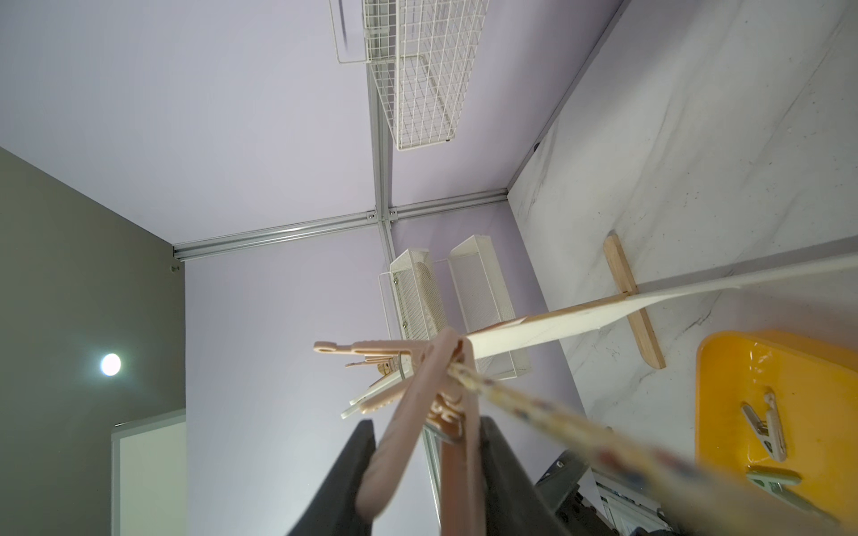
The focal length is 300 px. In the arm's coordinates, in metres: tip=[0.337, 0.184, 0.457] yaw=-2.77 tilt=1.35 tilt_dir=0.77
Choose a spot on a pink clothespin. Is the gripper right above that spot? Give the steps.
Pink clothespin: at (433, 395)
Spot straight below the gripper: (434, 431)
Error right in the image ≈ -0.005 m
Error up in the image ≈ 0.015 m
Image right, in the arm's axes = (cos(yaw), sin(yaw)) = (cos(-2.77), sin(-2.77)) = (-0.932, -0.363)
Image up, in the arm's axes = (-sin(yaw), cos(yaw)) = (0.363, -0.932)
Move = error right · image right + error up · image up = -0.005 · (-0.932, -0.363) + 0.015 · (0.363, -0.932) = (0.010, -0.012) m
Goal = tip + move = (0.337, 0.184) + (0.010, -0.012) = (0.347, 0.172) m
Length of the move = √(0.010² + (-0.012)²) = 0.016 m
Lined up (within 0.02 m)? 0.016 < 0.02, so yes
